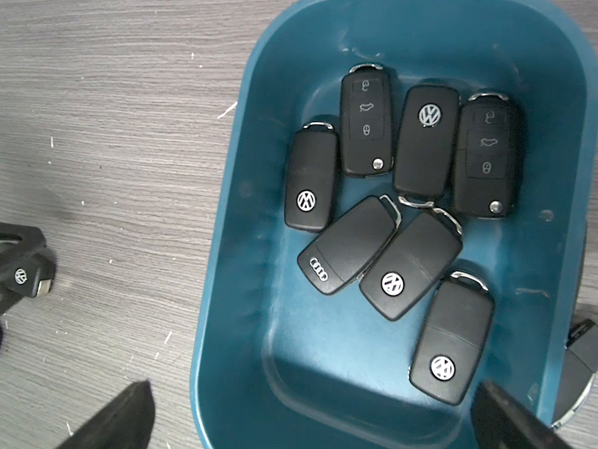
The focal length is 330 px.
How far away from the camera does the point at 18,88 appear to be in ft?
1.17

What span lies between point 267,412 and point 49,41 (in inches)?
15.01

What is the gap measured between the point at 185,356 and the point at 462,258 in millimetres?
219

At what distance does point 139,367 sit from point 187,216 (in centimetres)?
12.5

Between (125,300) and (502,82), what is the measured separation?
320 millimetres

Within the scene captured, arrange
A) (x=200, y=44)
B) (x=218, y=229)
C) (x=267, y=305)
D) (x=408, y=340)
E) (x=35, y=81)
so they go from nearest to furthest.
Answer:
1. (x=218, y=229)
2. (x=408, y=340)
3. (x=267, y=305)
4. (x=200, y=44)
5. (x=35, y=81)

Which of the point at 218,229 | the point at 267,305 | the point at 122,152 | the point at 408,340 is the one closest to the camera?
the point at 218,229

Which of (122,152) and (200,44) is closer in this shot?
(200,44)

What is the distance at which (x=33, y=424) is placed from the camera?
1.106 feet

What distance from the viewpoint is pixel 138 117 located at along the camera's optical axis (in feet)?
0.97

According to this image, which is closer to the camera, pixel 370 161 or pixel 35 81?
pixel 370 161

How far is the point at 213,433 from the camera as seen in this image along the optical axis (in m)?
0.18

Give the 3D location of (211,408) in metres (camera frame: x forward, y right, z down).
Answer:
(0.190, -0.047, 0.094)

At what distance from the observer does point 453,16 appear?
0.492 feet

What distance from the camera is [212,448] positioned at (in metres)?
0.18

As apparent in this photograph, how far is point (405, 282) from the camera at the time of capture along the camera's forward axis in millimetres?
195

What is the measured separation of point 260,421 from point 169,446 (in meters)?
0.12

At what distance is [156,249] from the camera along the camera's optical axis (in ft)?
0.94

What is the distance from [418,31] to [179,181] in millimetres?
206

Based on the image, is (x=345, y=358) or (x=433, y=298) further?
(x=345, y=358)

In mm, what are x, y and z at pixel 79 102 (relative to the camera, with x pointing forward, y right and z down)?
(322, -205, -108)

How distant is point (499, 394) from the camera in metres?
0.08

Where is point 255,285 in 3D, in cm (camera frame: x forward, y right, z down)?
(21.9, -2.7, 3.6)
